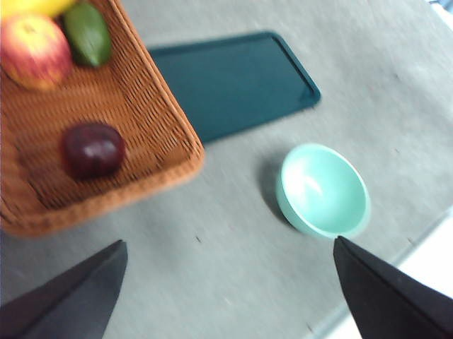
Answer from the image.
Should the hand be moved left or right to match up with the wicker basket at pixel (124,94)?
Left.
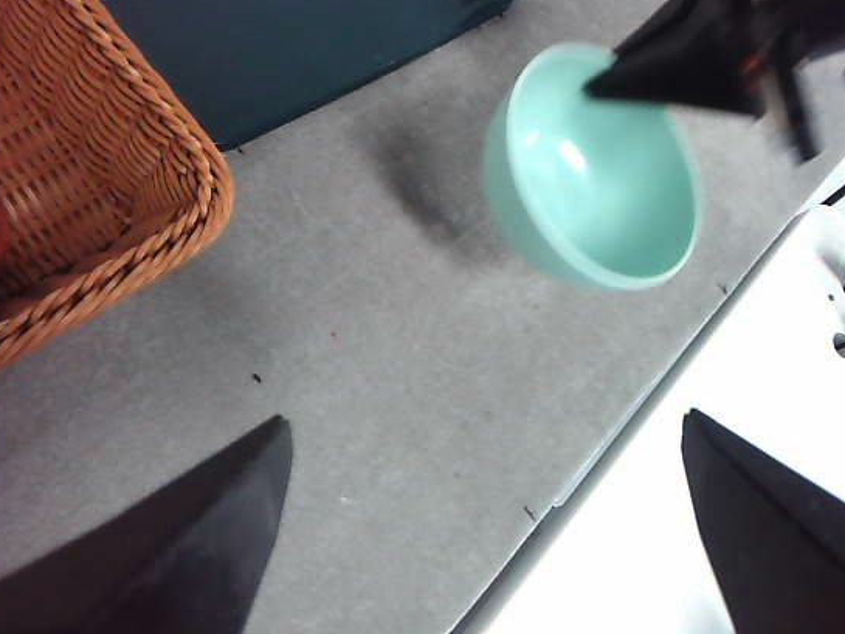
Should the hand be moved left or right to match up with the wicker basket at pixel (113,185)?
Left.
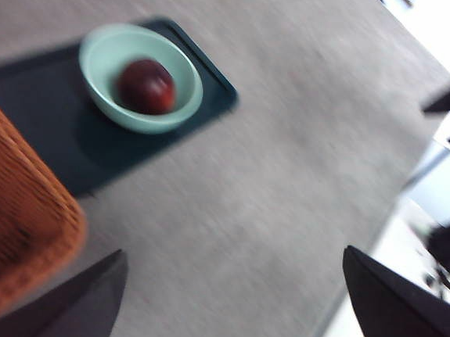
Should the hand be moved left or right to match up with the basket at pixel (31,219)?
Left.
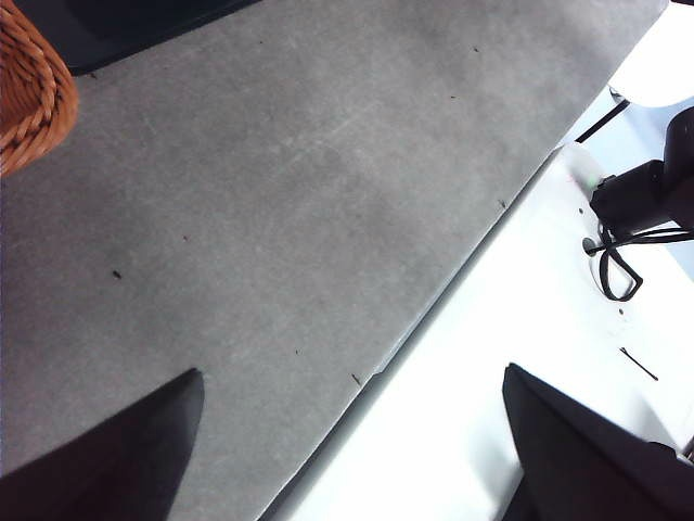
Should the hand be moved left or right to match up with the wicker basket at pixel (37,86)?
Left.
